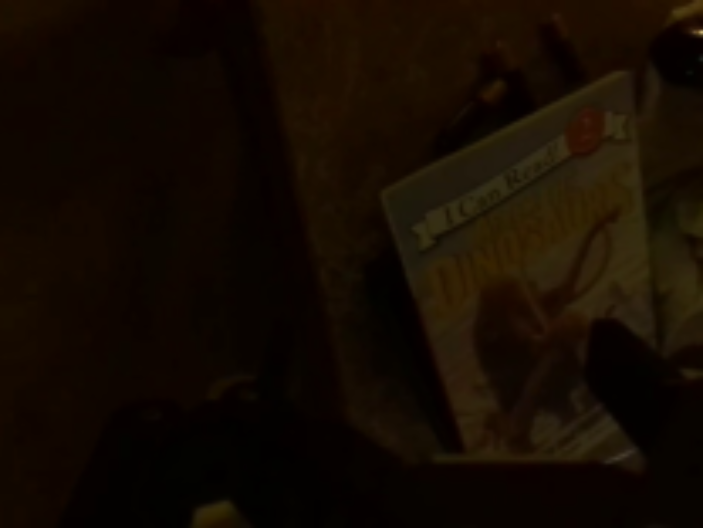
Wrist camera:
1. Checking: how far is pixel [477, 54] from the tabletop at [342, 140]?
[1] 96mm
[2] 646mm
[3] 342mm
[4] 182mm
1
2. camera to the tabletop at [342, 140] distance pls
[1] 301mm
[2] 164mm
1
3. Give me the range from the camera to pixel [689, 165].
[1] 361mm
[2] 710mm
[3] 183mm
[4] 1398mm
1
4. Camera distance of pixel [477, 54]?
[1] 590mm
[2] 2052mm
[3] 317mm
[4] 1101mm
3
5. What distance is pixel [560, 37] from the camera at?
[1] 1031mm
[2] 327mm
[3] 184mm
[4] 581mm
2
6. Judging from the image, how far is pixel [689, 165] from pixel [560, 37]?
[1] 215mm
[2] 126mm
2
